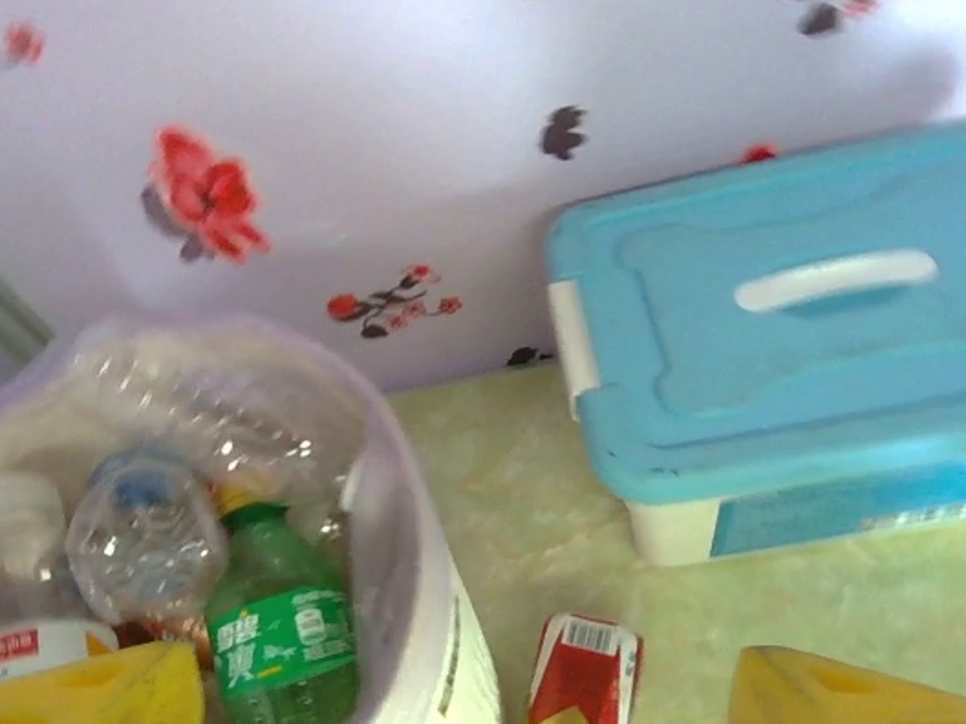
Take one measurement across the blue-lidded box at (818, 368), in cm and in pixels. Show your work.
Actual span ≈ 26.3 cm
Edges: (786, 159), (845, 534)
Span in the image = √((845 - 786)² + (534 - 159)²) = 380 px
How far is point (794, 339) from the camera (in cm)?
41.7
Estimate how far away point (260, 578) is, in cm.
30.1
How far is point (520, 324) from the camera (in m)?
0.663
